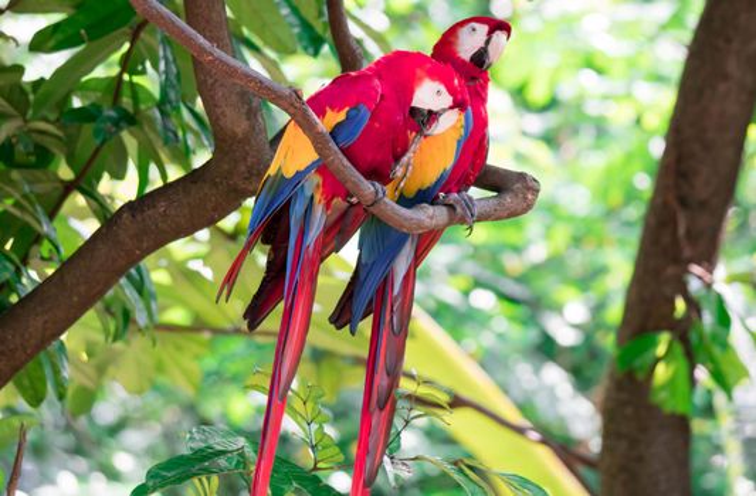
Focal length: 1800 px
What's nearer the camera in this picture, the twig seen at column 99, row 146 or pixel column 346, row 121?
Pixel column 346, row 121.

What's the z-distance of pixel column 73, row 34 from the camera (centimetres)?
Close to 319.2 centimetres.

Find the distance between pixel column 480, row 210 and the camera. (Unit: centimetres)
The depth is 281.3 centimetres.

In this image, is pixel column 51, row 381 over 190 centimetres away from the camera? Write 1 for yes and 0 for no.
1

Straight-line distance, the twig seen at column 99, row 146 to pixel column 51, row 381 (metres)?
It's about 0.449 metres.

